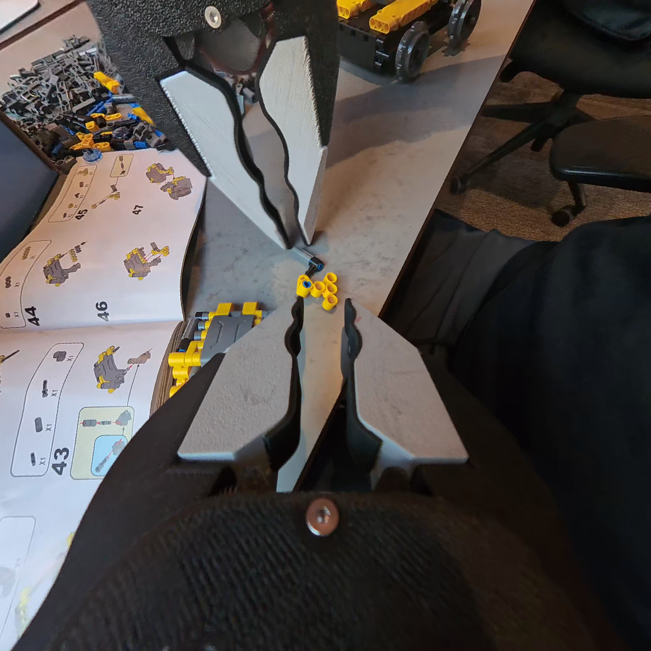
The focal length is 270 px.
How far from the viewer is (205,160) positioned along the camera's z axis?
0.142 meters

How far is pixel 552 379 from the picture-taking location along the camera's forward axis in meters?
0.145

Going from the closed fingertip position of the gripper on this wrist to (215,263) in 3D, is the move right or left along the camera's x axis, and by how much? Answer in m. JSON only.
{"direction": "left", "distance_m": 0.079}

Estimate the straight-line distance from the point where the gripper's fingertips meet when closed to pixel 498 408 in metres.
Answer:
0.129

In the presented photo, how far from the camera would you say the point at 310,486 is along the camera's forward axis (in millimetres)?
143

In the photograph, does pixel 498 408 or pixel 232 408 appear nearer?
pixel 232 408

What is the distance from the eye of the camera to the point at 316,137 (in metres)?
0.138

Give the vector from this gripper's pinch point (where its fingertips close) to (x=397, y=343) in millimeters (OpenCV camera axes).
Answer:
(26, 22, -53)

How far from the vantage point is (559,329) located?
0.153 meters

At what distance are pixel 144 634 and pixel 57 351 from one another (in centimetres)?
18.0

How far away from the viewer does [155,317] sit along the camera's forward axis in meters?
0.177

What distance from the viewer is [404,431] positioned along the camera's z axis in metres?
0.069

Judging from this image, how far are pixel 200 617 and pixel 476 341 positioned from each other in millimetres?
226

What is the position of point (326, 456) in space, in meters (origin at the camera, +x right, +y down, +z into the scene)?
(0.000, 0.071, 0.148)

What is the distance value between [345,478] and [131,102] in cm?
40.4

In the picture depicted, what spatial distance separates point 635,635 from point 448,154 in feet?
0.942

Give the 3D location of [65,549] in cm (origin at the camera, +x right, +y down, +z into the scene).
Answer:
(-12.2, 10.5, 12.8)

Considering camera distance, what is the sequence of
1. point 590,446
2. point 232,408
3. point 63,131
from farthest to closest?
point 63,131
point 590,446
point 232,408

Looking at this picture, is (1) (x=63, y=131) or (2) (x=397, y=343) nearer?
(2) (x=397, y=343)

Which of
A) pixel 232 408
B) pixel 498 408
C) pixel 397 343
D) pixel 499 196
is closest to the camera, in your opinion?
pixel 232 408

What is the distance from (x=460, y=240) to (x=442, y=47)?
0.666 feet

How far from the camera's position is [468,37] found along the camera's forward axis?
282 millimetres

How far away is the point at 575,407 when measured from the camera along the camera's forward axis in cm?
13.2

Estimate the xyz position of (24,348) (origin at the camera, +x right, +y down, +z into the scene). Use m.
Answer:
(-0.177, 0.013, 0.160)

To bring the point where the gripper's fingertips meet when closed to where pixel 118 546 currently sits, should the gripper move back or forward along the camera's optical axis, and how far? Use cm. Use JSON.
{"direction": "back", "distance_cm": 10.3}

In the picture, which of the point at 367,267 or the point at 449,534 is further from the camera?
the point at 367,267

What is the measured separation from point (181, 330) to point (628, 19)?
111.9cm
